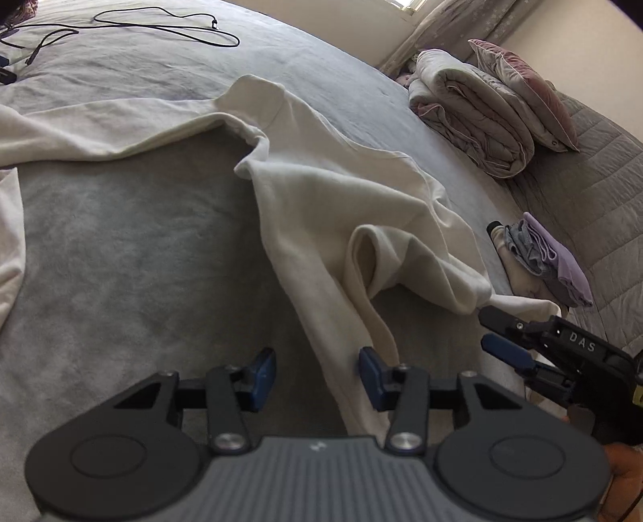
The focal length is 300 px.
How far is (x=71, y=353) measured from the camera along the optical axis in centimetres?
10.8

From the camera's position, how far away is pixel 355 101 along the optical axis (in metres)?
0.564

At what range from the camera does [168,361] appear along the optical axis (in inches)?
5.35

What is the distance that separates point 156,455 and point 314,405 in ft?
0.403

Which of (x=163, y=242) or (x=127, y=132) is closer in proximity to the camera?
(x=163, y=242)

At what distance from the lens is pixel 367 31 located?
5.378 feet

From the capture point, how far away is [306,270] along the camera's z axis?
0.160 meters

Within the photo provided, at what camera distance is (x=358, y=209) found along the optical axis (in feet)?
0.645

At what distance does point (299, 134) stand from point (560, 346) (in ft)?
0.994

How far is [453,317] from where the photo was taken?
0.933ft

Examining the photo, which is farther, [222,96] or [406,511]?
[222,96]

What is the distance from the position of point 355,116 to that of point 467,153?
61.6cm

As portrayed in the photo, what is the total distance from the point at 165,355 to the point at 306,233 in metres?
0.104

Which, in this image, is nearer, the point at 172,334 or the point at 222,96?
the point at 172,334

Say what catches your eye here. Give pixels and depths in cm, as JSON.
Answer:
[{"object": "grey bed", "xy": [133, 260], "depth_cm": 15.2}, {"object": "pillow", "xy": [526, 88], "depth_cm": 65.6}, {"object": "white sweatshirt", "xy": [333, 193], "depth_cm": 18.4}]

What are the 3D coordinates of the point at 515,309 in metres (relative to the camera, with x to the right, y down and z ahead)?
(0.248, 0.033, 0.317)

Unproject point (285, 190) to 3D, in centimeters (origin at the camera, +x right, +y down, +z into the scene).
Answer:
(-1.8, -5.3, 16.6)

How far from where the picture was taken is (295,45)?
2.260 ft
